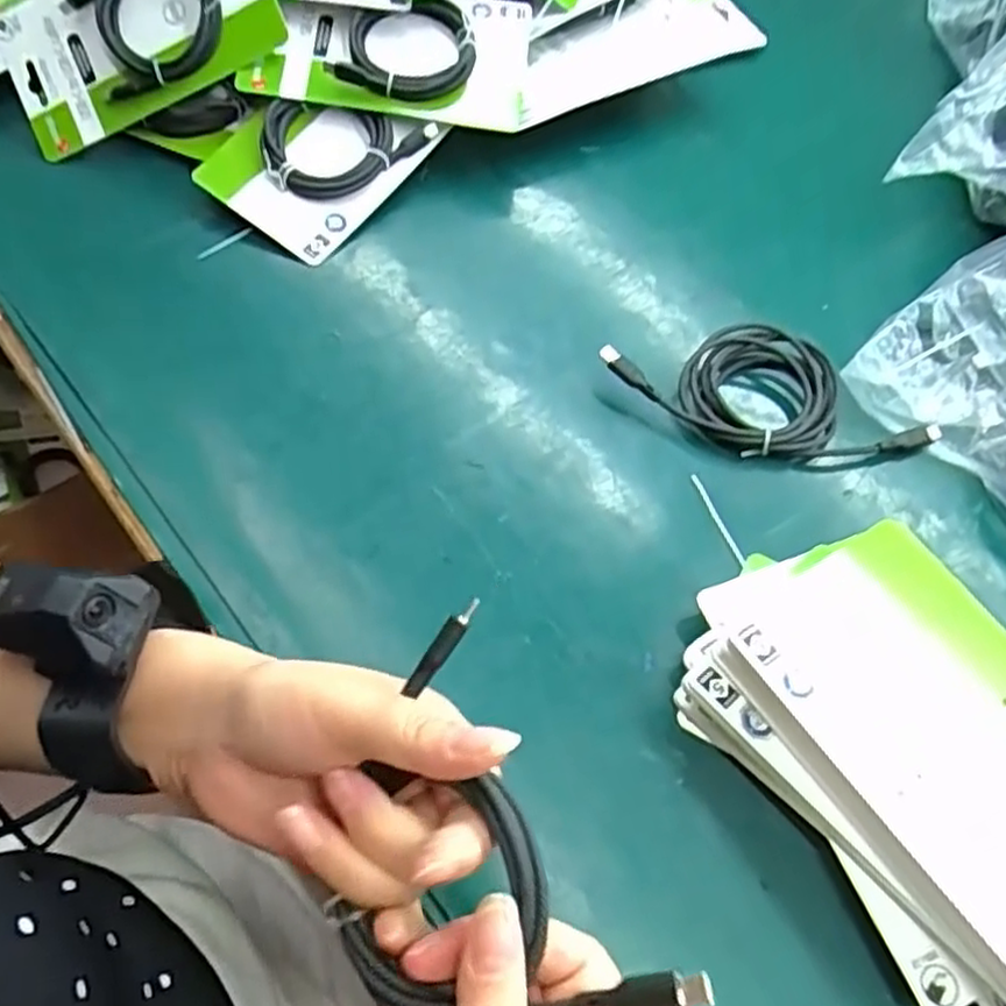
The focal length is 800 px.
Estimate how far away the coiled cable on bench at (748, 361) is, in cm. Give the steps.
Endpoints: (599, 352), (939, 436)
Physical size ~ 19.5 cm
Size in the image = sqrt((939 - 599)**2 + (436 - 352)**2) = 350 px
Distance = focal length * physical size / size in the image = 800 * 19.5 / 350 = 44.6 cm
